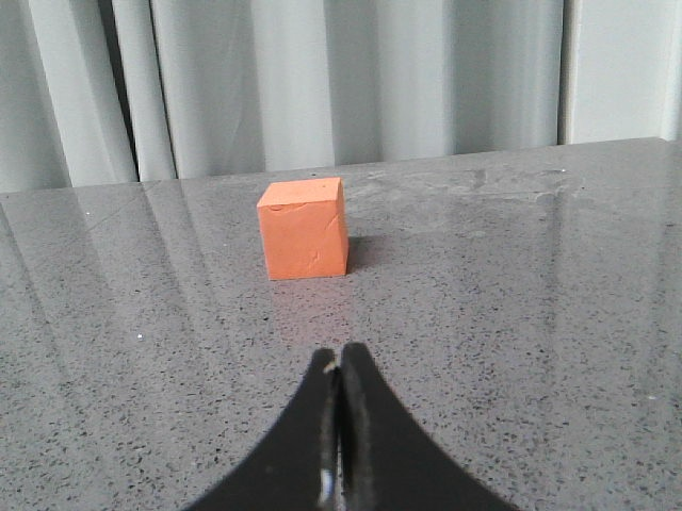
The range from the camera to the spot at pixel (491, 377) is 27 centimeters.
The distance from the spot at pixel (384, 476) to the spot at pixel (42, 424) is 27 centimeters.
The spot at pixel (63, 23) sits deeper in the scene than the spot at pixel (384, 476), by 60 centimeters.
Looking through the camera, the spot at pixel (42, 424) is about 27 centimeters away.
